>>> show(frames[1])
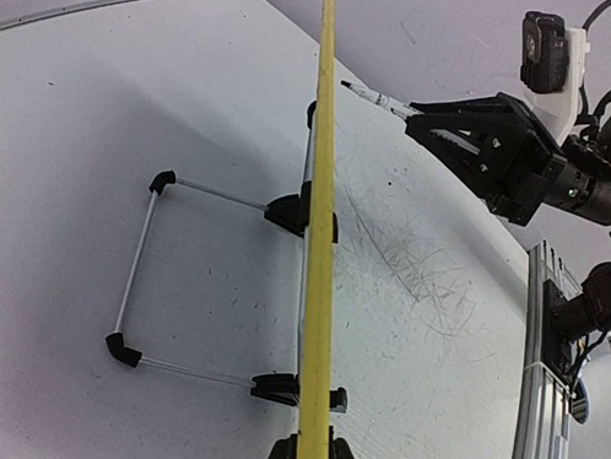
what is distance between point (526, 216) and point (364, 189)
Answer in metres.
0.234
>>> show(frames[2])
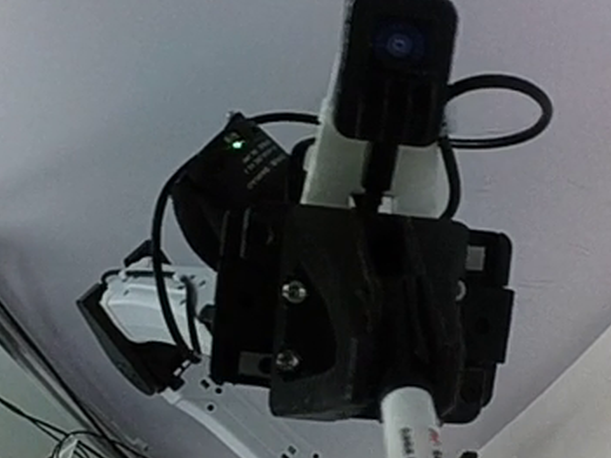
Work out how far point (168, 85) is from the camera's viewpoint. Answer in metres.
0.742
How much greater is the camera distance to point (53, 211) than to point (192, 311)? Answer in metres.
0.378
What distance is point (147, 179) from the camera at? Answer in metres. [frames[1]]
0.326
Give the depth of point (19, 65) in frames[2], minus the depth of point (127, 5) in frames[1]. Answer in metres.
0.309
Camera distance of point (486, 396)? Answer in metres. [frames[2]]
0.199
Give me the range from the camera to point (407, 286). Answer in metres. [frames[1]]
0.432
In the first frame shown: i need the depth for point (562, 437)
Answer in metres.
0.419
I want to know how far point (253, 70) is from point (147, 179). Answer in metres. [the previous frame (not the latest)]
0.250
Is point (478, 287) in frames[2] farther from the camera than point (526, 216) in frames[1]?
no
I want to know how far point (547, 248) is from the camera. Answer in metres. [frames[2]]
0.731
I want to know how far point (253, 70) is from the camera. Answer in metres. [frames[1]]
0.505
